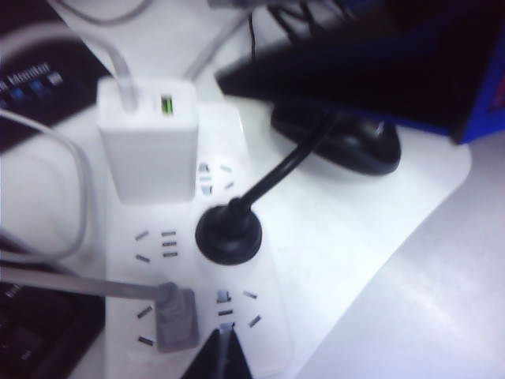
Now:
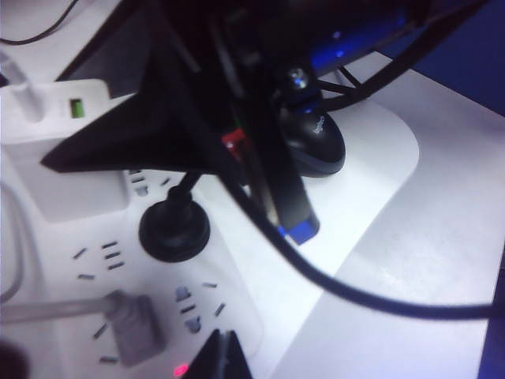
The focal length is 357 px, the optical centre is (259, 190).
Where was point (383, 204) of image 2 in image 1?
[431, 208]
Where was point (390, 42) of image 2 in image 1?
moved
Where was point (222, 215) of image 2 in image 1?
[279, 200]
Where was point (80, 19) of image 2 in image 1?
[163, 6]
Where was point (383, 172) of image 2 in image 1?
[435, 178]
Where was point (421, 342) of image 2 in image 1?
[452, 344]
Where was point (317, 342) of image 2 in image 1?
[352, 329]
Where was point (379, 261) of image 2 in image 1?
[419, 264]
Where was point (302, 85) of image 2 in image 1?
moved
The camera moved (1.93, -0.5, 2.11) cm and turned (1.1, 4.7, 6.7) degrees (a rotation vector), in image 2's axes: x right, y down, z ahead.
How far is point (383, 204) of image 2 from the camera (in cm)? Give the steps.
Match in image 1: (431, 208)
Lens distortion: small
With the camera's turn undone = (431, 208) rotated by (-1.1, -4.7, -6.7) degrees = (398, 196)
Parallax in x = 398 - 383 = 15 px
Pixels from centre = 398 - 259 = 139 px
Depth = (focal length * move right - pixels from centre * move ahead) / parallax = (357 * 1.93 - 139 * 2.11) / 15 = (689.01 - 293.29) / 15 = 395.72 / 15 = 26.4 cm
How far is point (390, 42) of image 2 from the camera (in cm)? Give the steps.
Match in image 1: it moved, so can't triangulate
Depth by eye ≈ 12.8 cm
